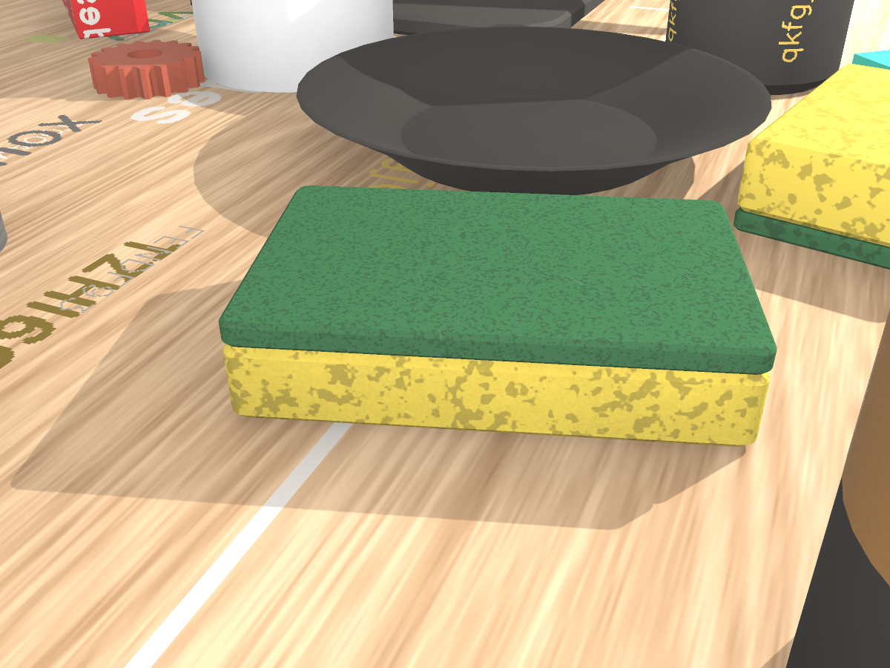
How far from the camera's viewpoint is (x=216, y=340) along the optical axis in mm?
223

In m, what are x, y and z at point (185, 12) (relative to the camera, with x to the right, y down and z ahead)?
(-0.146, -0.180, 0.515)

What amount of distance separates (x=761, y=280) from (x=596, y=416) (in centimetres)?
8.9

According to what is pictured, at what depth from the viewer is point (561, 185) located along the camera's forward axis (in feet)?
0.93

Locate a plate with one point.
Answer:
(533, 105)

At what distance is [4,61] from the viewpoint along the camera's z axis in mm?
431

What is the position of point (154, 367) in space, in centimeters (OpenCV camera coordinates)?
(-6.7, 0.8, 21.3)

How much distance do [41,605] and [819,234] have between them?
21.6 centimetres

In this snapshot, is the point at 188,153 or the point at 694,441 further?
the point at 188,153

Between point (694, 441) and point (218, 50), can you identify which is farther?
point (218, 50)

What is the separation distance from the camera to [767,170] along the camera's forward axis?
0.850 feet

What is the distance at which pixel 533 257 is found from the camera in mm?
206

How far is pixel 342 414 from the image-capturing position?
0.19 m

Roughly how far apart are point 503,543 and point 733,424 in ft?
0.18

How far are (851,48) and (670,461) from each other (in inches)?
13.52

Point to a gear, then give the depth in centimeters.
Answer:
(146, 69), 37.7 centimeters

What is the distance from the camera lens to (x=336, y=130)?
0.28m

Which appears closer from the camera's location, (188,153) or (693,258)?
(693,258)

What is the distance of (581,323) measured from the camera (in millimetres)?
181
